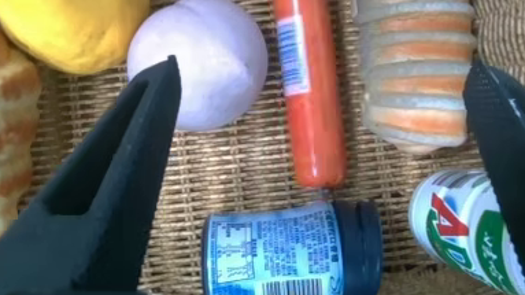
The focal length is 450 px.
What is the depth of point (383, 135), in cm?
23.5
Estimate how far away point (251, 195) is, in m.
0.25
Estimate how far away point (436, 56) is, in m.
0.22
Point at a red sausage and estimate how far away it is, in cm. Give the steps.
Location: (303, 32)
Edge pixels: (277, 32), (330, 26)
Size in the image = sqrt((330 - 277)**2 + (32 - 26)**2) = 53 px
Actual size ~ 2.8 cm
Depth = focal length * actual size / size in the image = 450 * 2.8 / 53 = 23.8 cm
